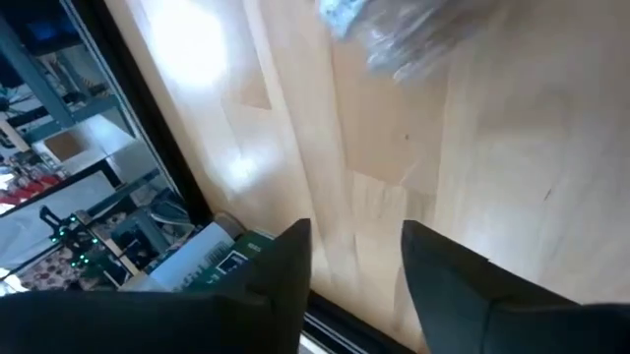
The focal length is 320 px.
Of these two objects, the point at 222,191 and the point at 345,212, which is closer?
the point at 345,212

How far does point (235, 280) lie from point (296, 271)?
0.058 feet

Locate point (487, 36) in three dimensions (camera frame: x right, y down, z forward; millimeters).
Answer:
(51, -43, 94)

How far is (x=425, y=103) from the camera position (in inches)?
4.69

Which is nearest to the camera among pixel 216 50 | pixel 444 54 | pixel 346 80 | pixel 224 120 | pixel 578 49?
pixel 578 49

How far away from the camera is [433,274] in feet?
0.26

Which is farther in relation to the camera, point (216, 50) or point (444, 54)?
point (216, 50)

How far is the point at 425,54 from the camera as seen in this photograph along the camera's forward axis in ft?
0.36

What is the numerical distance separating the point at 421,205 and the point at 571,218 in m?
0.06

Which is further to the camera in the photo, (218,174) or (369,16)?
(218,174)

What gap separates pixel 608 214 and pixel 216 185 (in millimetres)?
266

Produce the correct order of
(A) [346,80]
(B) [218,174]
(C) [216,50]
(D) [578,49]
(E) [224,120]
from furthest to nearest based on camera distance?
(B) [218,174], (E) [224,120], (C) [216,50], (A) [346,80], (D) [578,49]

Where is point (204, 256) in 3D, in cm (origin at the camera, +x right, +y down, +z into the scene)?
(-10.3, 6.9, 28.9)

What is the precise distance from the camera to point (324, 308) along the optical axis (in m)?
0.29

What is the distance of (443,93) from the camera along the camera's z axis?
11.3 cm

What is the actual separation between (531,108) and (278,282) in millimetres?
92

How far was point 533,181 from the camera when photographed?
0.365ft

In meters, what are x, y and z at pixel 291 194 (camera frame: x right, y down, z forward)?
(-0.018, 0.009, 0.219)

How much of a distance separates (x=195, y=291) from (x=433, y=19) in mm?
258

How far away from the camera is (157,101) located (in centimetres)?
26.3

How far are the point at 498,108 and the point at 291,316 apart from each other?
91 millimetres

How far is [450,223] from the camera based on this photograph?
14.7 centimetres

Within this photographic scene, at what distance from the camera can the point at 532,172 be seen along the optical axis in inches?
4.32
